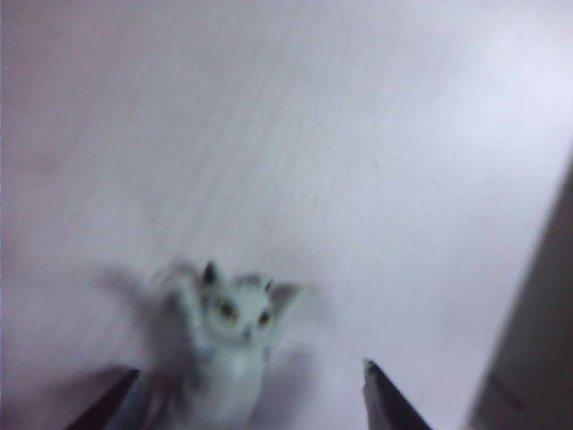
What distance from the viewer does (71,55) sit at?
0.331 ft

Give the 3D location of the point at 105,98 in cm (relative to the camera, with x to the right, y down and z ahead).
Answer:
(-4.8, -3.0, 10.3)

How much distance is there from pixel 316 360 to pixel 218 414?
32mm

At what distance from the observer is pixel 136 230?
0.107 meters

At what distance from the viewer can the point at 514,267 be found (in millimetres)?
128

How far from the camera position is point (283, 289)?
4.52 inches

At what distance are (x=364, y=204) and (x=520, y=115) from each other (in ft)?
0.183

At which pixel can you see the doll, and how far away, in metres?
[228,345], 0.099 metres

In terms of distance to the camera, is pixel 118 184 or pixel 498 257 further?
pixel 498 257

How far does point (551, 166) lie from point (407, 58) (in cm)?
5.7

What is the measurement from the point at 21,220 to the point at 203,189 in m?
0.045

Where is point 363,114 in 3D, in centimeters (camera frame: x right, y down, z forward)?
(2.0, -2.9, 11.5)

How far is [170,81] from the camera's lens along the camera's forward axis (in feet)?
0.346

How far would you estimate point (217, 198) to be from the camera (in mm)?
110

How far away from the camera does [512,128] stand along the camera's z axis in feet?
0.407

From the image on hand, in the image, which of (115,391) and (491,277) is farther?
(491,277)

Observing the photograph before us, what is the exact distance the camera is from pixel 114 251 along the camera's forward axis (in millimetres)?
106
